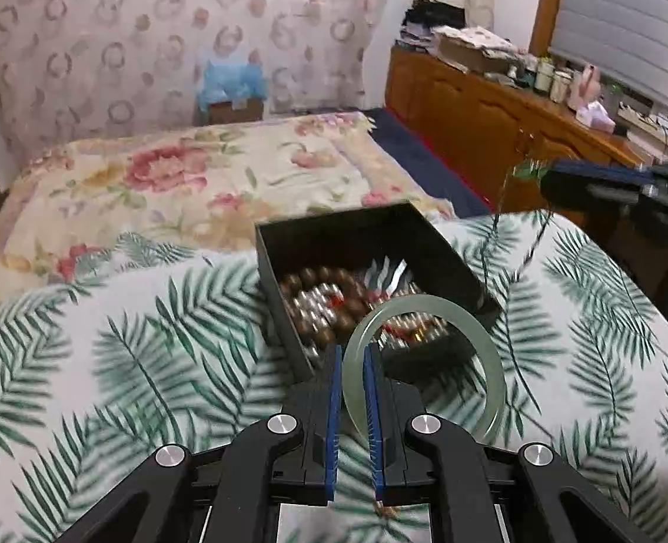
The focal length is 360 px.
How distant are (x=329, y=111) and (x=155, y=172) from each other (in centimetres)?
136.1

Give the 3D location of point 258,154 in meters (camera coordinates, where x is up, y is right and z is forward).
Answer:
(0.368, -0.242, 1.085)

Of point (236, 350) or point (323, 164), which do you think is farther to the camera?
point (323, 164)

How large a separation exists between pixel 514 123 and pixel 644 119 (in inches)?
25.62

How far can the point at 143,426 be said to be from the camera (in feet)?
0.619

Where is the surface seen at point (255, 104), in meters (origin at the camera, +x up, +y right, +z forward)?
(0.852, -0.411, 1.693)

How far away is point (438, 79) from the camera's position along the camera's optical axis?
5.458ft

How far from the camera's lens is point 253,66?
1722mm

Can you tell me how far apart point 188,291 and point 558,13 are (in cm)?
211.5

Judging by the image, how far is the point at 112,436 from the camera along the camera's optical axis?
179 mm

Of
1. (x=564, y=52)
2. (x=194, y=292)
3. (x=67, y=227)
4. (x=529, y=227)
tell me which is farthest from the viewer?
(x=564, y=52)

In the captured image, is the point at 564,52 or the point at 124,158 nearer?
the point at 124,158

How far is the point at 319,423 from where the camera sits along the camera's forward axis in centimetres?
8.5

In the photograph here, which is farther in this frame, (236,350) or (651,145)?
(651,145)

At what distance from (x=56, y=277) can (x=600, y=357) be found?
89.3 centimetres

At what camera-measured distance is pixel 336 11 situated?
1.641 m

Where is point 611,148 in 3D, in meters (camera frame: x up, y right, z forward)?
(0.430, 0.965, 0.936)

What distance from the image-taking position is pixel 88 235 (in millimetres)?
720

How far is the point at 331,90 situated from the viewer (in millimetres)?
1960

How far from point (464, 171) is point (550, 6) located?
1.088 m

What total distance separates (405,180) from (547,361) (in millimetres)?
854

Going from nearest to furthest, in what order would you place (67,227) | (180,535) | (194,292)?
(180,535) < (194,292) < (67,227)

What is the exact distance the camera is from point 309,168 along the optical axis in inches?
40.96
